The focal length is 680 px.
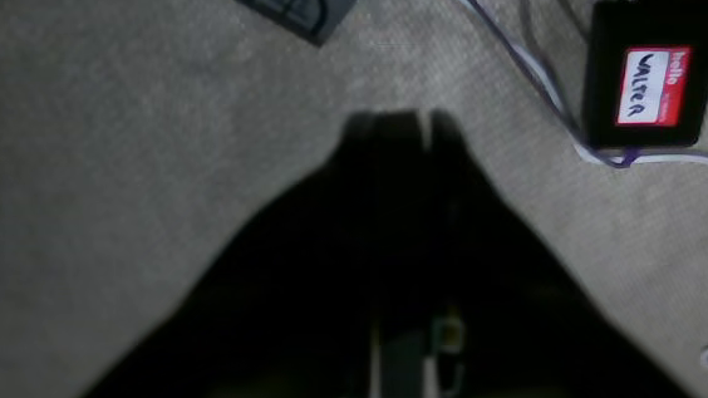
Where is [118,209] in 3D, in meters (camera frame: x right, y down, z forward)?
(-0.280, 0.010, 0.837)

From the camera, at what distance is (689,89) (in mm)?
570

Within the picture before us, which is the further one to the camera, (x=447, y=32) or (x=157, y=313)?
(x=157, y=313)

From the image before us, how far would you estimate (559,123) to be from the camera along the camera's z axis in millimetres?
703

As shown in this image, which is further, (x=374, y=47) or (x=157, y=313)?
(x=157, y=313)

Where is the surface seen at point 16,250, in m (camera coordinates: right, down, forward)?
(-0.428, 0.064, 0.899)

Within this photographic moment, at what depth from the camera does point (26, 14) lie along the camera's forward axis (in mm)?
670

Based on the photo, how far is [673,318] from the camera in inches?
35.11

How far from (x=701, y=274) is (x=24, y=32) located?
81.4cm

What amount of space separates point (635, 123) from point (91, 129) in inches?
22.14

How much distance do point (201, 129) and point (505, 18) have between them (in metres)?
0.343

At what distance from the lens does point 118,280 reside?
922 mm

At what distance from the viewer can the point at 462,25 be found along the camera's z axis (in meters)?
0.638

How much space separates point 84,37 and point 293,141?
23.1cm

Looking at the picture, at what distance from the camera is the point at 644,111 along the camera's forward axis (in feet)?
1.908

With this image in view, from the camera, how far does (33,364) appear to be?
1.068 metres

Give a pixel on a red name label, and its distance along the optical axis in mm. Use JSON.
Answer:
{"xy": [653, 87], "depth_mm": 568}
